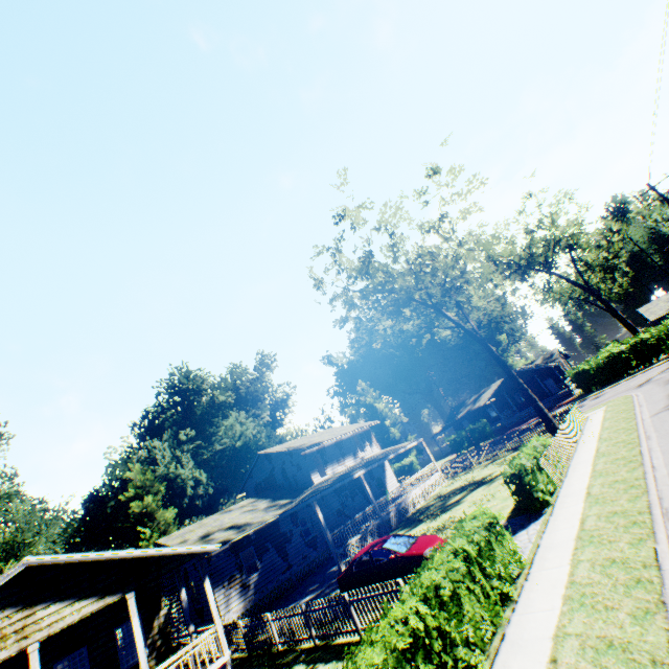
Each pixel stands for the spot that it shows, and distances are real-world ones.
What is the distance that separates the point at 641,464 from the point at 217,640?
16.6 metres

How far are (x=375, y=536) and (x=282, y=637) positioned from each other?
10.6m

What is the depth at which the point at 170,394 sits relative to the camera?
4775 cm

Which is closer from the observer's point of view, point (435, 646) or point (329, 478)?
point (435, 646)

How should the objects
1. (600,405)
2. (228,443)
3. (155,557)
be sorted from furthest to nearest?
(228,443) > (600,405) > (155,557)

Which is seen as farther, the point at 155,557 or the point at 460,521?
the point at 155,557

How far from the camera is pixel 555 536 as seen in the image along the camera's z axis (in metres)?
10.2

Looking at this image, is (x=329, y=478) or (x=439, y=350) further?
(x=439, y=350)

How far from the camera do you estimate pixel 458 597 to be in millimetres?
7508

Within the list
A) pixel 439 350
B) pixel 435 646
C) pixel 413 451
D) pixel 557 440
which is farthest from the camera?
pixel 439 350

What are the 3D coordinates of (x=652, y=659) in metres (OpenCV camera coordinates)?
(4.78, 4.87, 5.02)

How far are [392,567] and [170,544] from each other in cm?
1647

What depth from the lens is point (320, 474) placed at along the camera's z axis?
2919 cm

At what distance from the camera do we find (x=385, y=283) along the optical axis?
88.3 feet

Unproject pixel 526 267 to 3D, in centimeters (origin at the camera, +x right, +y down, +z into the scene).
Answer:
(2684, -944, 4681)

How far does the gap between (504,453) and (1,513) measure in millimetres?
46527

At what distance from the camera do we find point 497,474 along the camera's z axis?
23281 millimetres

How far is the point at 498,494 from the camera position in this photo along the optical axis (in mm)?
18188

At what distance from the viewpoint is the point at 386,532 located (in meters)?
23.3

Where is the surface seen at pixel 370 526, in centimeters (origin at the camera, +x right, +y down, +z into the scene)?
(243, 1292, 2253)

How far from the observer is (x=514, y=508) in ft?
48.4

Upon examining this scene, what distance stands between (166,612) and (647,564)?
61.0ft

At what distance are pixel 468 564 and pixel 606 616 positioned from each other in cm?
263
